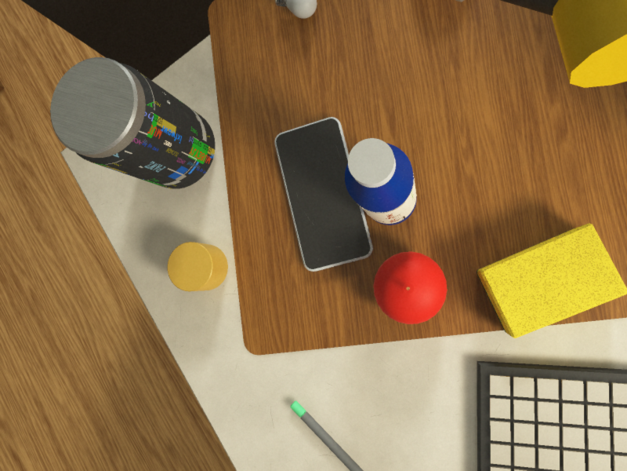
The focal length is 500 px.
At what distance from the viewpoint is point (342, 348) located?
47.8 centimetres

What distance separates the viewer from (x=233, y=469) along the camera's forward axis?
1.41 metres

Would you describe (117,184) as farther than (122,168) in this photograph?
Yes

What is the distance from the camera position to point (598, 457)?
407 millimetres

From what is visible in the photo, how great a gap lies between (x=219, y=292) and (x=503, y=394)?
0.923 feet

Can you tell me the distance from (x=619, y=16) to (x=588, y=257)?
23.4 centimetres

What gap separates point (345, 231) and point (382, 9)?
223 millimetres

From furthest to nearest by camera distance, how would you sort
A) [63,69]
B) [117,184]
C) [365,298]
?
[63,69] → [117,184] → [365,298]

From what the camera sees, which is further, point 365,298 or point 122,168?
point 365,298

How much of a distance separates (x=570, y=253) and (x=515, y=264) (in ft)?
0.14

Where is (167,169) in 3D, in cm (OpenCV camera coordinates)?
(-13.4, -6.1, 46.0)

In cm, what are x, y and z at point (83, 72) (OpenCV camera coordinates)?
(-18.2, -12.9, 39.7)

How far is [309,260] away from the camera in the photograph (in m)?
0.48

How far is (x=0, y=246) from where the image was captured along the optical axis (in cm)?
164.4

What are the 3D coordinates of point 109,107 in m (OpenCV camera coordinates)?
(-0.159, -0.100, 0.389)

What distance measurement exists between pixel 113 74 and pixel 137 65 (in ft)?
2.35

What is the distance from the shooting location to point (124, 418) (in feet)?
4.91

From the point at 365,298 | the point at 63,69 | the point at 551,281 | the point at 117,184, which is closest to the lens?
the point at 551,281

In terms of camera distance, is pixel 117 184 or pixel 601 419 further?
pixel 117 184

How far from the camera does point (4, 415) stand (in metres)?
1.59

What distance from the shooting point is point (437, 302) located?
41.6 centimetres

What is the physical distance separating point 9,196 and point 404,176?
5.528 feet

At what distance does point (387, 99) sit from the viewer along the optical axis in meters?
0.49
